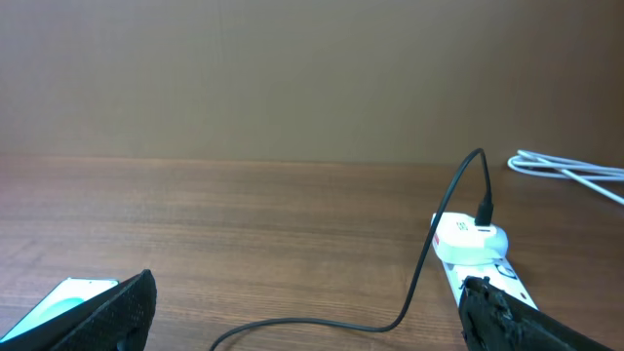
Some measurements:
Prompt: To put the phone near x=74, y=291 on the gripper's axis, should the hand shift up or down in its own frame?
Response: Move down.

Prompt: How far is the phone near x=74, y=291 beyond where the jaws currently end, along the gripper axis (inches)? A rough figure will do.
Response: Close to 7 inches.

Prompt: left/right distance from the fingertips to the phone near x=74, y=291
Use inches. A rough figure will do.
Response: 10 inches left or so.

